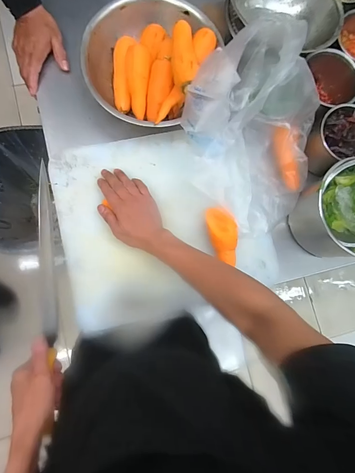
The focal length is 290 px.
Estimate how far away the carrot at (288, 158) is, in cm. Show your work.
Opposite edges: (282, 126), (290, 190)
Physical span ~ 12.8 cm
Span in the image = sqrt((290 - 282)**2 + (190 - 126)**2) = 64 px
Depth = focal length * physical span / span in the image = 290 * 12.8 / 64 = 58.0 cm
